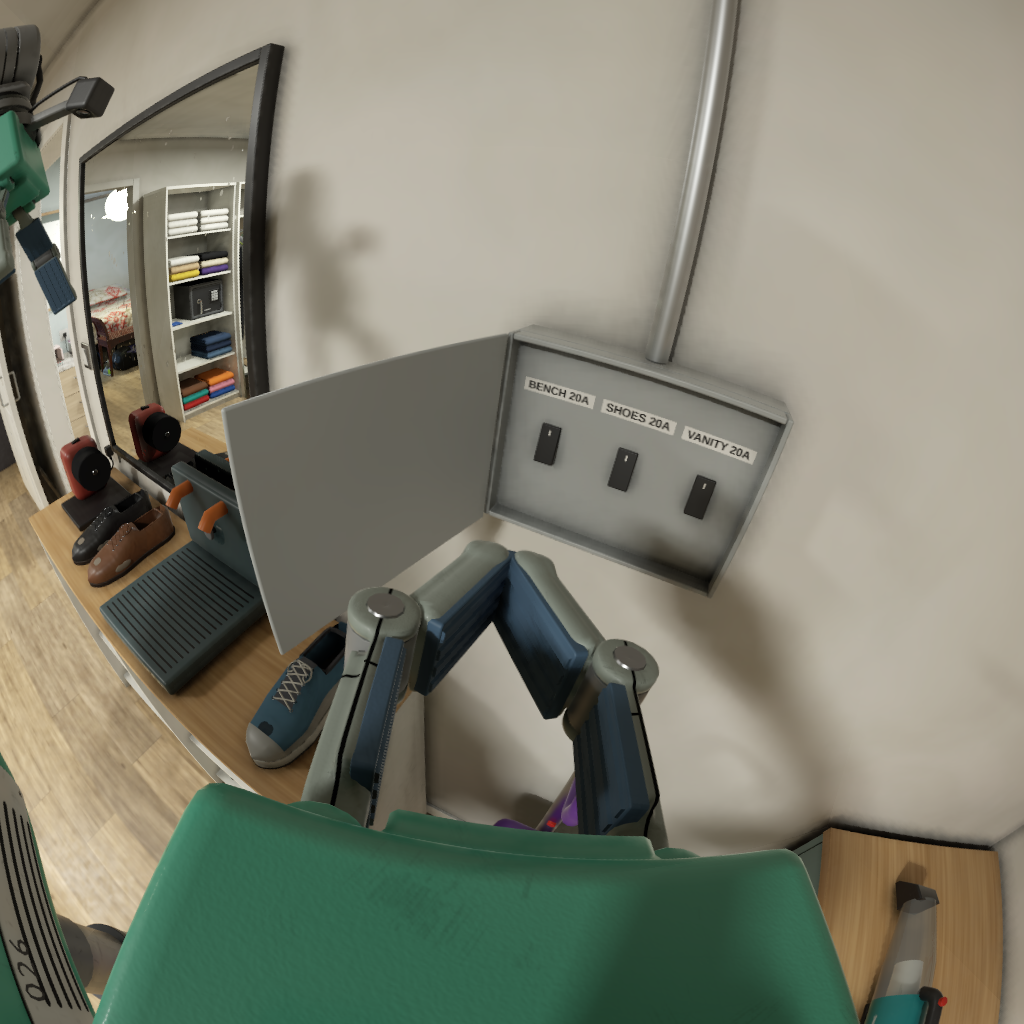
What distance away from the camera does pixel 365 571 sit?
0.36 meters

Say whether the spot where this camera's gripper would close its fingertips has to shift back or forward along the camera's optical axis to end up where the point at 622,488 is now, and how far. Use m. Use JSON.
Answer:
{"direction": "forward", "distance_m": 0.310}

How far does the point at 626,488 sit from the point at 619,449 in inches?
1.50

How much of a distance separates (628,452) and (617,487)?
0.118 ft

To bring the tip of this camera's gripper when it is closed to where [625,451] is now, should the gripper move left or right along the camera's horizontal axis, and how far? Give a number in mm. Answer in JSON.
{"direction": "right", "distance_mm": 109}

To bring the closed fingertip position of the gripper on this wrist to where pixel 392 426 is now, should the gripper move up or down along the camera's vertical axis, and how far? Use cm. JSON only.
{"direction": "up", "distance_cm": 8.4}

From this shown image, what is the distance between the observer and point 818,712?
513 mm

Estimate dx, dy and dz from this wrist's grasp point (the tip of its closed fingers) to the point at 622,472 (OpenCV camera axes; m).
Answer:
(0.107, -0.060, 0.306)

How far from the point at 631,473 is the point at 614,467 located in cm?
1.7

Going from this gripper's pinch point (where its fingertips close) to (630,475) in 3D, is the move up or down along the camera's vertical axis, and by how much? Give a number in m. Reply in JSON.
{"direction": "up", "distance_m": 0.057}

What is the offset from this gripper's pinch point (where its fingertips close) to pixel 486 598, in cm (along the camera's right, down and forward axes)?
(-0.3, -0.1, -1.0)

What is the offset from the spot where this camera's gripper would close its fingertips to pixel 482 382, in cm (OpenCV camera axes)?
(-2.3, -13.5, 26.6)

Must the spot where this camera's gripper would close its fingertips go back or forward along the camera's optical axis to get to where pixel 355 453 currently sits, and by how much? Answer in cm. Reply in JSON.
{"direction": "forward", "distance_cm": 17.7}

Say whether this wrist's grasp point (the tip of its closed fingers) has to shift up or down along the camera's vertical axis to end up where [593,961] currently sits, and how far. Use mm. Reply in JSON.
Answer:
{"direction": "down", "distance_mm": 16}

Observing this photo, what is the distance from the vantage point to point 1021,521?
28.5cm

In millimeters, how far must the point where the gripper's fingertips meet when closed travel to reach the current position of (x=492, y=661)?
646

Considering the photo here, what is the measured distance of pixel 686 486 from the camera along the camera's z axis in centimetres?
41.7

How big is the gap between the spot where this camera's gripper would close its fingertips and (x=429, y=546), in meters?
0.32

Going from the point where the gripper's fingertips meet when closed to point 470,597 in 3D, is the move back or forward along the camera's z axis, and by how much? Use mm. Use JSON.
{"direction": "back", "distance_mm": 23}

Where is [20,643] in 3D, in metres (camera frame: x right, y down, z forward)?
(-2.386, 0.638, 1.280)
